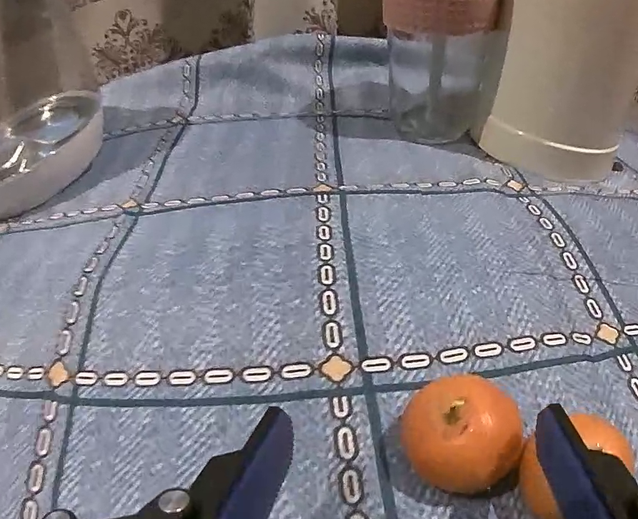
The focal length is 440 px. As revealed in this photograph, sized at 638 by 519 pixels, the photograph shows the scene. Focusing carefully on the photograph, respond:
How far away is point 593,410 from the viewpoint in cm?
14.0

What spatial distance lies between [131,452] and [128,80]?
37.1 cm

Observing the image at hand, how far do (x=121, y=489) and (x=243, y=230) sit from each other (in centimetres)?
14.5

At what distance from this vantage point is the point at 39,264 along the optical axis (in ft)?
0.76

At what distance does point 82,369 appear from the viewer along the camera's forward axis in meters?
0.17

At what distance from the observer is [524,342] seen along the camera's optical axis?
0.558ft

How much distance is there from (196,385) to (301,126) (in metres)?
0.24

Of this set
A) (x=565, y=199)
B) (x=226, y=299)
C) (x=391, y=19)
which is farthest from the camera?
(x=391, y=19)

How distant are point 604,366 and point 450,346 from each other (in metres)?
0.07

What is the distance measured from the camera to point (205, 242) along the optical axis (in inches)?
9.10

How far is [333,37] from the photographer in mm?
381

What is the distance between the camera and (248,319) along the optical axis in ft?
0.62

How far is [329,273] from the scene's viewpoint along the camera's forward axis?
207 millimetres

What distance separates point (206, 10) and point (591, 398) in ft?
1.68

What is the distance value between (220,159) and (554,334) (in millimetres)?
244

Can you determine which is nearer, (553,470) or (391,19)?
(553,470)

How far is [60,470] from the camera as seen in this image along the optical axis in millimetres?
138

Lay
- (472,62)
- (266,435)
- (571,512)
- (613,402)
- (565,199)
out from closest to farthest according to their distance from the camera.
(571,512) → (266,435) → (613,402) → (565,199) → (472,62)

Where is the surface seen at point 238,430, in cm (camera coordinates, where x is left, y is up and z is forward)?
(3.1, -6.1, 15.1)

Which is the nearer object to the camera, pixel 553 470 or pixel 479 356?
pixel 553 470

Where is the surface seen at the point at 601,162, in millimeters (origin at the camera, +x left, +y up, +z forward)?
(-211, 80, 280)

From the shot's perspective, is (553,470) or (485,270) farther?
(485,270)

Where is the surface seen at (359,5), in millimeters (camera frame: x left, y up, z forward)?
(-31, 287, 437)
